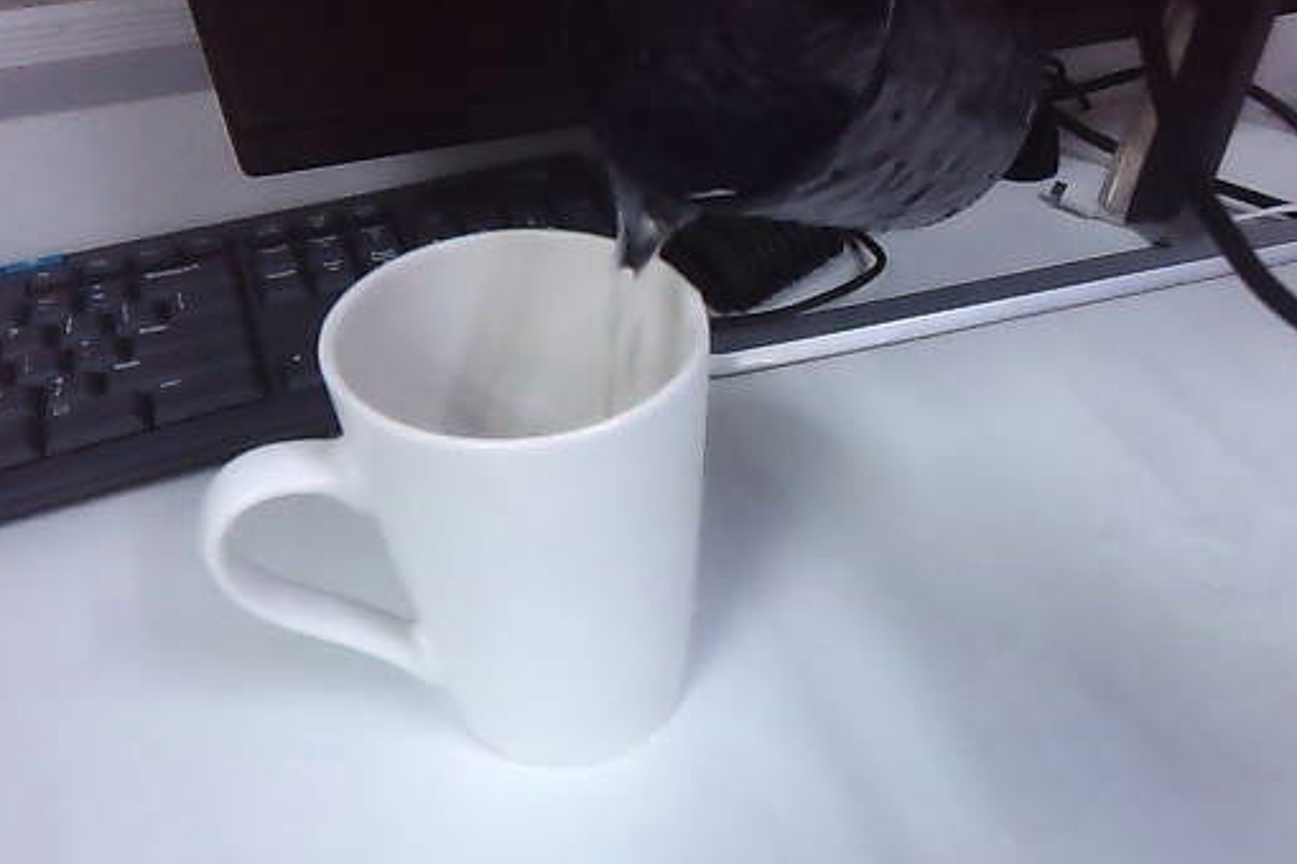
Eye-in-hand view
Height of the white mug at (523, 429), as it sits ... 123 millimetres
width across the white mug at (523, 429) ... 103 millimetres
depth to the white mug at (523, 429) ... 319 millimetres
